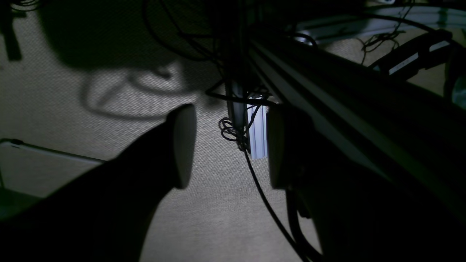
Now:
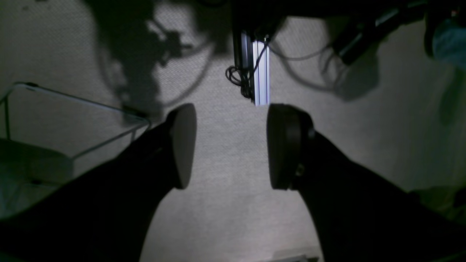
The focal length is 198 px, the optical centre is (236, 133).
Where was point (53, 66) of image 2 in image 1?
[35, 124]
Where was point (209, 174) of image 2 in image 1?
[205, 218]
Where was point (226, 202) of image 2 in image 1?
[224, 242]
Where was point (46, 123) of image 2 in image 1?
[34, 175]
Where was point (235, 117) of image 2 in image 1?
[230, 166]
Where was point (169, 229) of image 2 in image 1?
out of view
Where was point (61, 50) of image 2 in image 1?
[42, 109]
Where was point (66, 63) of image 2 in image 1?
[48, 120]
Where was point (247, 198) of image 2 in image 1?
[246, 239]
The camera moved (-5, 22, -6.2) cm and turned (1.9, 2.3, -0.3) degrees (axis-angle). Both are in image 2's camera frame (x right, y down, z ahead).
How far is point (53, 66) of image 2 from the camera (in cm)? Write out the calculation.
In image 1: (35, 124)
Lens distortion: small
Corrected for the turn = (35, 124) rotated by (-1.9, -2.3, 0.3) degrees = (18, 129)
Shift in y = 129 - 66 = 63 px
Pixels from centre = 129 - 133 = -4 px
Depth = (focal length × move down - pixels from centre × move ahead) / shift = (198 × 22 - (-4) × (-6.2)) / 63 = (4356 - 24.8) / 63 = 4331.2 / 63 = 68.7 cm
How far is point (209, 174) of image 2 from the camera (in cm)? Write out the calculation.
In image 1: (205, 218)
Lens distortion: small
Corrected for the turn = (205, 218) rotated by (-1.9, -2.3, 0.3) degrees = (196, 226)
Shift in y = 226 - 174 = 52 px
Pixels from centre = 226 - 133 = 93 px
Depth = (focal length × move down - pixels from centre × move ahead) / shift = (198 × 22 - 93 × (-6.2)) / 52 = (4356 - (-576.6)) / 52 = 4932.6 / 52 = 94.9 cm
